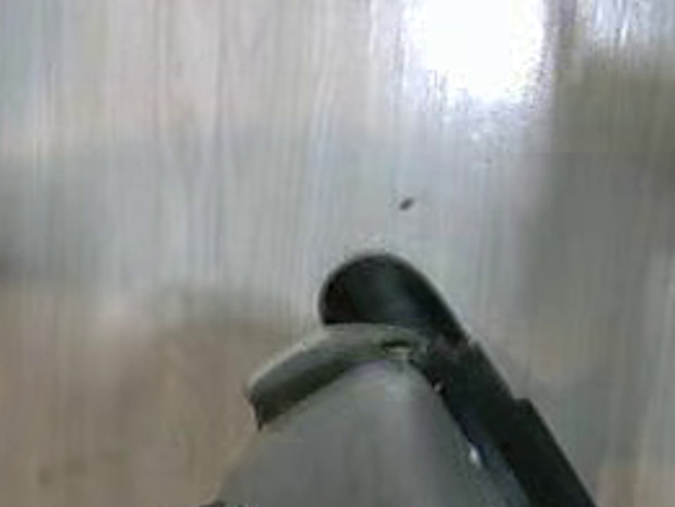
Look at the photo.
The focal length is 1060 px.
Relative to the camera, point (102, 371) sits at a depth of 0.603 m.
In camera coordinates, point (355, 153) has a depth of 0.589 m.
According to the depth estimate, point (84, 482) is 0.611 m from the camera.
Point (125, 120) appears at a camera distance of 0.588 m.
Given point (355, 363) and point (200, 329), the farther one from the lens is point (200, 329).
